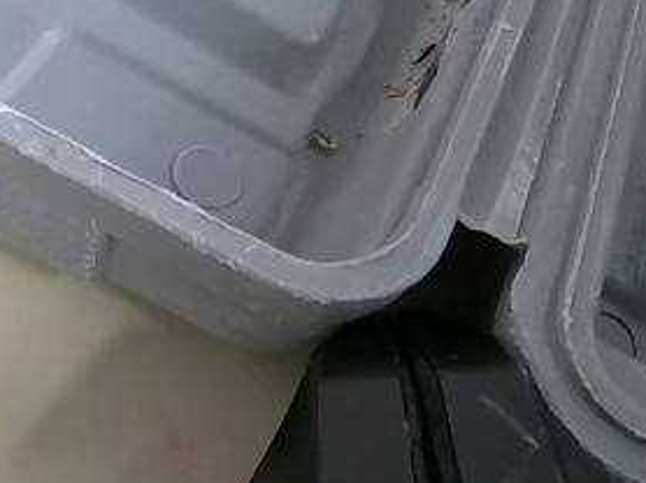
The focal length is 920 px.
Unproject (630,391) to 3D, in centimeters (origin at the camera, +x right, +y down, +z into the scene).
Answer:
(2.7, 1.3, 8.1)

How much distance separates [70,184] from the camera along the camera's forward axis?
7.6cm

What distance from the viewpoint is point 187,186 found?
0.330ft

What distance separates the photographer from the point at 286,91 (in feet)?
0.369

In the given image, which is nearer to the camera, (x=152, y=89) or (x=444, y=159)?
(x=444, y=159)

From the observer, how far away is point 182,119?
106 mm

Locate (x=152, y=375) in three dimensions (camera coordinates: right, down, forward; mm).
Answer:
(-17, 13, 91)

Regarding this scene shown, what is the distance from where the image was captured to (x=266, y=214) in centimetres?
10.2

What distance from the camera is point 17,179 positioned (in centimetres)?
8.0

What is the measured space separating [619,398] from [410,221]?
24mm

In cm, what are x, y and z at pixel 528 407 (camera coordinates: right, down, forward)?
(1.6, 1.3, 7.0)

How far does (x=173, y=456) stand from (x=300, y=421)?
0.066 ft

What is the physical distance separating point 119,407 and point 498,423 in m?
0.039

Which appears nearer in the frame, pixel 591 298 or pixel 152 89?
pixel 591 298

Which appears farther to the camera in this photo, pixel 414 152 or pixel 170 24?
pixel 170 24

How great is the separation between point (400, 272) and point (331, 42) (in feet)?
0.157

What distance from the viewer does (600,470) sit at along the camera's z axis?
0.220 feet

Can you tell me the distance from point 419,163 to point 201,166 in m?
0.028

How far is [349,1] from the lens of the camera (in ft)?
0.400

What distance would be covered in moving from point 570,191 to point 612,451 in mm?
23

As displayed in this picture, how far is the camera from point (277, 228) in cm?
10.2
